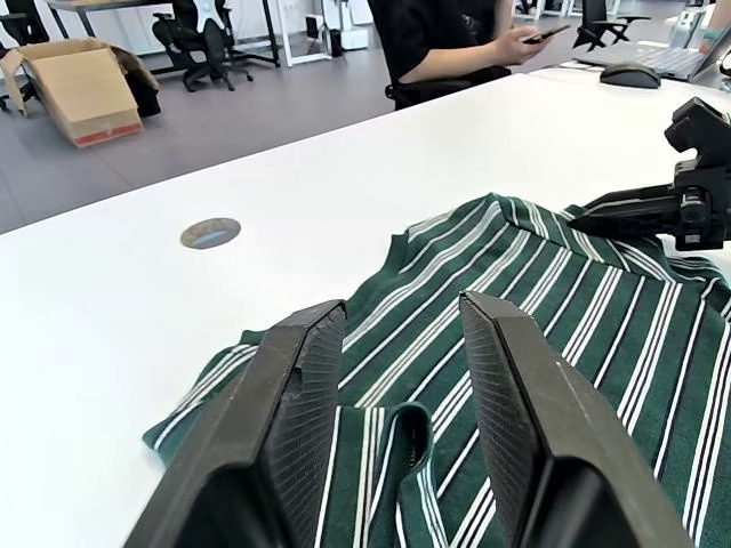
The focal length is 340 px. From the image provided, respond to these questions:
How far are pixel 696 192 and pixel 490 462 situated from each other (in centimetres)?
30.0

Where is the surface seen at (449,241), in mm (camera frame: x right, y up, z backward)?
(66, 47, -310)

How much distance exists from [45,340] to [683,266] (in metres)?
0.490

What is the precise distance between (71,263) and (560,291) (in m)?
0.413

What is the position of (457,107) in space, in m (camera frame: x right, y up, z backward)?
(0.138, 0.313, -0.584)

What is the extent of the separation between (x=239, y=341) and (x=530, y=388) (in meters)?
0.224

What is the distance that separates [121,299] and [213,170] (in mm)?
217

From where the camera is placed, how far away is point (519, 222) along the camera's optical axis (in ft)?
1.056

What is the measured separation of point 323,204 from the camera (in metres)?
0.379

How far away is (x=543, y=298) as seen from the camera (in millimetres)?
259

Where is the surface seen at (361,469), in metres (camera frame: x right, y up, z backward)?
(-0.007, -0.088, -0.173)

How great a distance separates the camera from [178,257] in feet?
1.033

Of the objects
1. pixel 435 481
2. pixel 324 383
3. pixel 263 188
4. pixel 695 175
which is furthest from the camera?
pixel 263 188

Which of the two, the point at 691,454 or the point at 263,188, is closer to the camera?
the point at 691,454

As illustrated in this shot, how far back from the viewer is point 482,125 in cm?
53.1

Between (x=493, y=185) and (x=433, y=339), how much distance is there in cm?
25.0

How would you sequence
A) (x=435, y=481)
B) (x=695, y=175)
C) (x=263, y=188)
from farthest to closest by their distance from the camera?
(x=263, y=188)
(x=695, y=175)
(x=435, y=481)

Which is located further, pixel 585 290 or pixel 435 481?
pixel 585 290

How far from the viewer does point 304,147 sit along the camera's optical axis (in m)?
0.476

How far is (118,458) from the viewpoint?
7.53 inches

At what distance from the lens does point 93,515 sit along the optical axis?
0.170 m

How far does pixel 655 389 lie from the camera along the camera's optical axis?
205 millimetres

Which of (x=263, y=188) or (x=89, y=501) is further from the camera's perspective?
(x=263, y=188)
